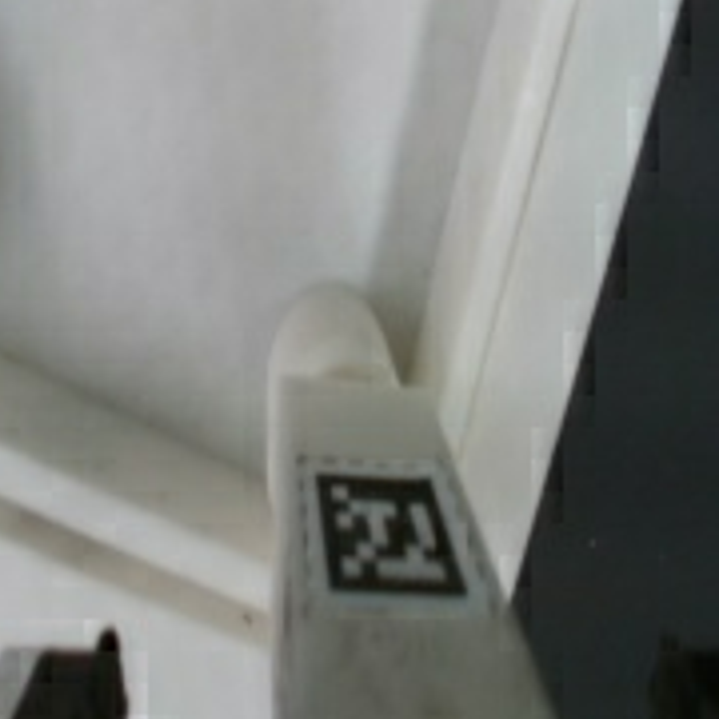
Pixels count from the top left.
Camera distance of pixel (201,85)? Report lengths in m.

Its depth is about 0.142 m.

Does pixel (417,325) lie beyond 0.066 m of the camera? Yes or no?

yes

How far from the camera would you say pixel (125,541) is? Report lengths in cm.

Roughly 13.2 cm.

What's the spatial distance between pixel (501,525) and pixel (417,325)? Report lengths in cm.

About 3.5 cm apart.

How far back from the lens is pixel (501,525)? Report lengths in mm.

The camera is 146 mm from pixel (501,525).

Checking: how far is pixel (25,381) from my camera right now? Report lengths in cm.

Somewhere near 14.3 cm.

